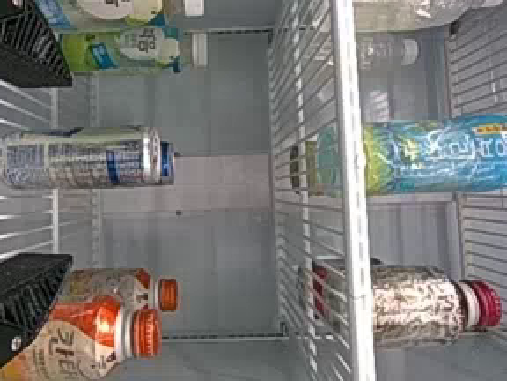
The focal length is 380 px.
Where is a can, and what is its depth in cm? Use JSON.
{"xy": [80, 157], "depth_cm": 32.0}
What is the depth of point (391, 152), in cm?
30.4
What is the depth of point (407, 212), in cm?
60.3
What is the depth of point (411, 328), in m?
0.295
